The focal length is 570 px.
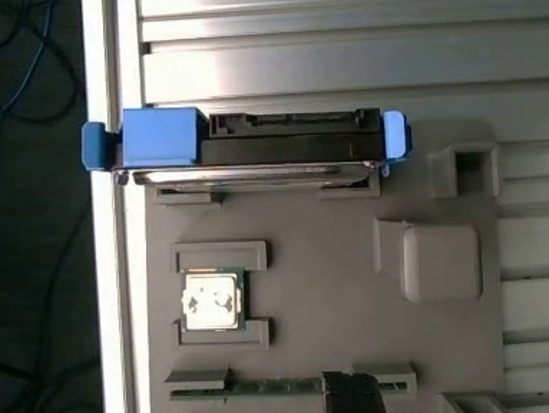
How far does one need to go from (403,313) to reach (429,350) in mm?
28

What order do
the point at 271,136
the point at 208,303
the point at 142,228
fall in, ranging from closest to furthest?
1. the point at 271,136
2. the point at 208,303
3. the point at 142,228

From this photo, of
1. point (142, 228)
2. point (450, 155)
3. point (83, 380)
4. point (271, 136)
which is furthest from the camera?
point (83, 380)

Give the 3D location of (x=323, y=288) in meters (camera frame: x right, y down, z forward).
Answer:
(0.030, 0.050, 0.350)

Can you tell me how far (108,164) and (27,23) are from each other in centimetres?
115.7

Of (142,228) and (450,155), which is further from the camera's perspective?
(142,228)

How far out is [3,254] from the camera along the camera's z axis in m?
1.200

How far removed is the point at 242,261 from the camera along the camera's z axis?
344mm

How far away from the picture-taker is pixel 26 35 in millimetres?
1199

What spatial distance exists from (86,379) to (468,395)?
1.016 metres

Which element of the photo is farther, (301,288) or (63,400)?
(63,400)

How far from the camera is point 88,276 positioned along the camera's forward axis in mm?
1190

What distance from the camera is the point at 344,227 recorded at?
13.73 inches

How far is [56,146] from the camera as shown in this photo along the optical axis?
119.4 cm

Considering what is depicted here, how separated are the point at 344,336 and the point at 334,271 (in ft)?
0.132

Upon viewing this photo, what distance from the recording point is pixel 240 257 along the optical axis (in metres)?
0.344

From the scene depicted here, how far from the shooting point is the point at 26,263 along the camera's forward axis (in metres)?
1.197

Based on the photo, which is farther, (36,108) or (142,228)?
(36,108)

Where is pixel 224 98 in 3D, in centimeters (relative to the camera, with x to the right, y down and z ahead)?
(-3.2, -6.9, 36.0)

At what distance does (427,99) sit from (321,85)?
0.068m

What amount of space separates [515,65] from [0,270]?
3.719 feet

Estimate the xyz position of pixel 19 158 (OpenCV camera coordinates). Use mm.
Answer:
(-527, -100, 1197)

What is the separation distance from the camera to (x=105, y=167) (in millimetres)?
201
